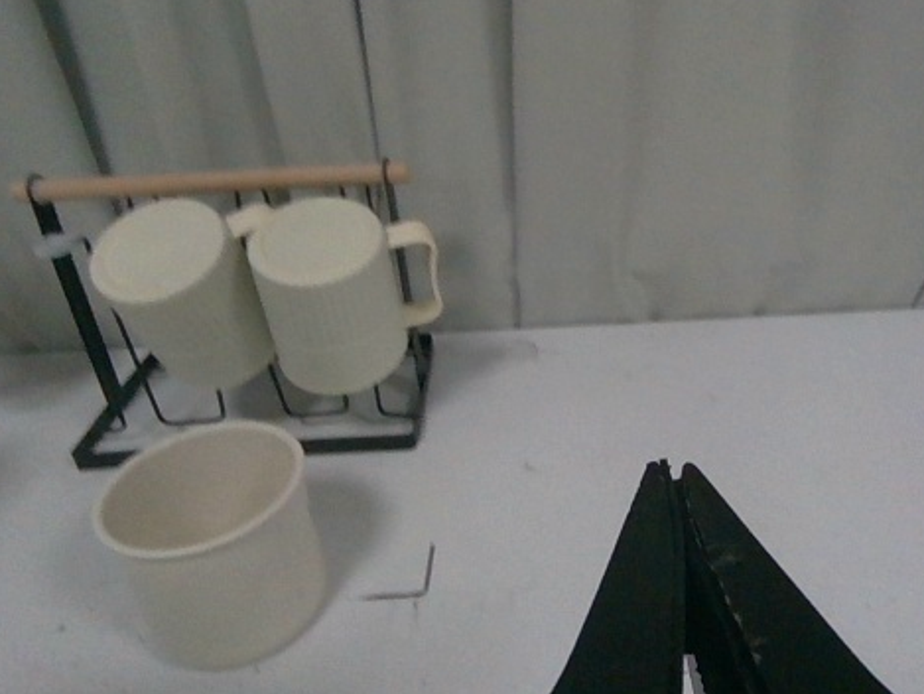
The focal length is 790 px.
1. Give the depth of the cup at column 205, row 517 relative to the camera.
0.423 metres
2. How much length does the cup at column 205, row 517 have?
0.119 metres
